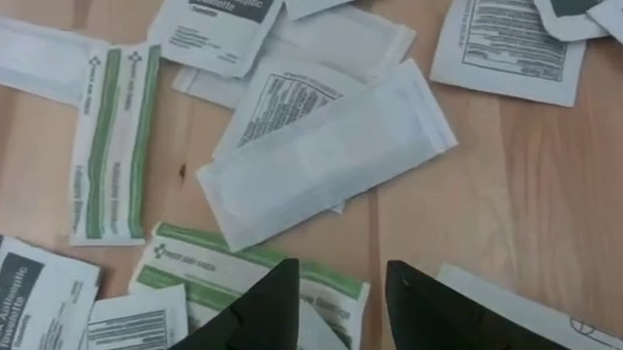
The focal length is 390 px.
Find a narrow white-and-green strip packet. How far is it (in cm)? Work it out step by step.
Position in the image: (117, 107)
Edge pixels: (104, 246), (121, 47)
Size in pixels = sqrt((121 - 104)**2 + (246 - 47)**2) = 200 px
Physical size ~ 8.4 cm
Depth = focal length * physical size / size in pixels = 390 * 8.4 / 200 = 16.4 cm
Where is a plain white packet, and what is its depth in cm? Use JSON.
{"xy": [29, 57], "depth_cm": 17.5}
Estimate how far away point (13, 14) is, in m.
0.182
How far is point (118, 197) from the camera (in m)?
0.151
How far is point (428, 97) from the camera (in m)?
0.133
